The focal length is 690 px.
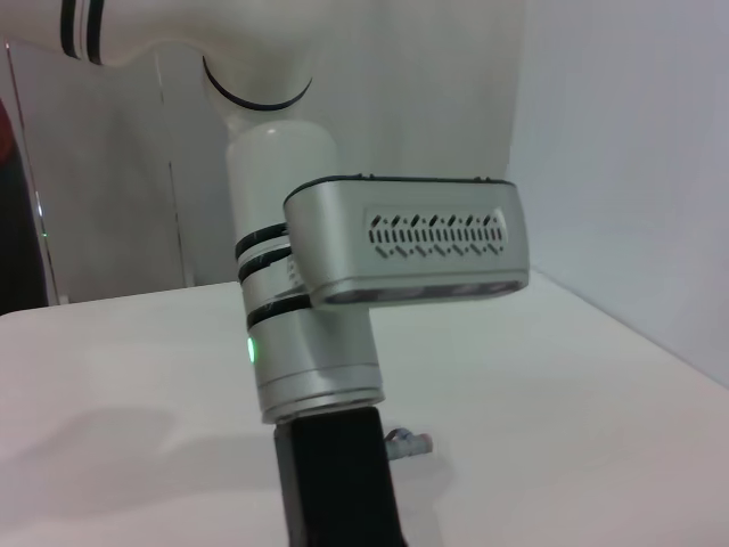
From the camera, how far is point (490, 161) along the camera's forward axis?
1131 millimetres

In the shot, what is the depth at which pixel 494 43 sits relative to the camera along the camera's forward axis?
107.7 centimetres

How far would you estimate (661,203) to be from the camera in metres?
0.62

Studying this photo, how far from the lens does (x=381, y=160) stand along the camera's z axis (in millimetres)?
1494

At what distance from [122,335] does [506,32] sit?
2.405 ft

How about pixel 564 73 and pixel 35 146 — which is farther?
pixel 35 146

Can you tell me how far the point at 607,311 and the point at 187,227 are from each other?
1.43 m

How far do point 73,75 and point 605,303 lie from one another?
1.43 metres

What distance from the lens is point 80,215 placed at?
1.78 metres

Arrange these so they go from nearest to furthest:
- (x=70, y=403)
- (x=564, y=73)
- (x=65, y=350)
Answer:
(x=70, y=403) → (x=65, y=350) → (x=564, y=73)

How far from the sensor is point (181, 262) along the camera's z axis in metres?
1.94

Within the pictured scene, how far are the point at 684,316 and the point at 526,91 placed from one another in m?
0.31

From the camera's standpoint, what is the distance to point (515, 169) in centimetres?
81.5

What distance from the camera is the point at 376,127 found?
148.6 centimetres

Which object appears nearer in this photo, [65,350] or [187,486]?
[187,486]

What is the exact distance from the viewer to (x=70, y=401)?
0.54 metres

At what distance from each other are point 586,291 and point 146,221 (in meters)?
1.41

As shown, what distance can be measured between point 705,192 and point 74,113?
1522 mm

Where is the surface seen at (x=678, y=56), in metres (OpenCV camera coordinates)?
(0.256, -0.183, 0.582)

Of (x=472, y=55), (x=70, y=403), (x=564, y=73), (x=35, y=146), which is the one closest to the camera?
(x=70, y=403)

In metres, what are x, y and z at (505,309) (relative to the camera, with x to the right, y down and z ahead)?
(0.137, 0.035, 0.711)

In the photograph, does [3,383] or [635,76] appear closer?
[3,383]

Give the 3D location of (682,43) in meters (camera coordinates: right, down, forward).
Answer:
(0.257, -0.192, 0.576)
